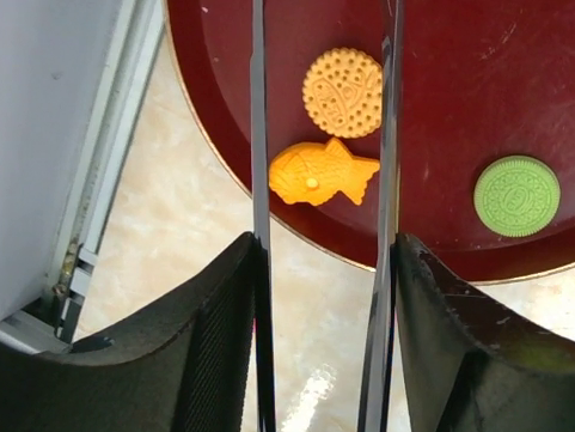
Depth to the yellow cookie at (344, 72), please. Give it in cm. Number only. 27.5
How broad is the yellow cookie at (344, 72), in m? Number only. 0.042
